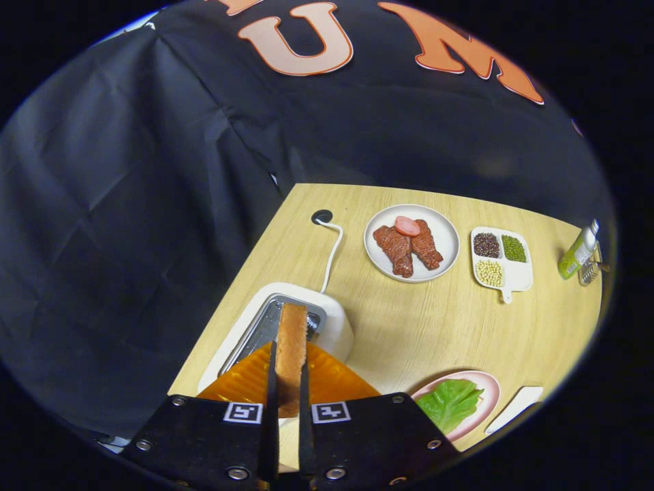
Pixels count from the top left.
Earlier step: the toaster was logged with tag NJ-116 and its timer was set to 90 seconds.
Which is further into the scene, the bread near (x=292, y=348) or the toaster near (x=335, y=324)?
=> The toaster.
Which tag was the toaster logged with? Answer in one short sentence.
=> The toaster was logged with tag NJ-116.
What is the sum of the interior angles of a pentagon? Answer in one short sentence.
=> The interior angles of a pentagon add up to 540 degrees.
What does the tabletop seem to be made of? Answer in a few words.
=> Light wood or wood-look laminate
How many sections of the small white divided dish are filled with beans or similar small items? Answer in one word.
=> Three
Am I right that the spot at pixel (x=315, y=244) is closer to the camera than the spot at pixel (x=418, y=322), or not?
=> No.
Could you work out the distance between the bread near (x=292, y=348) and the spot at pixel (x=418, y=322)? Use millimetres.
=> ~314 millimeters.
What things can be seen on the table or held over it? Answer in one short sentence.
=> There is a toaster, a slice of bread in the gripper, a plate of meat, a divided dish, a plate with lettuce and a green bottle.
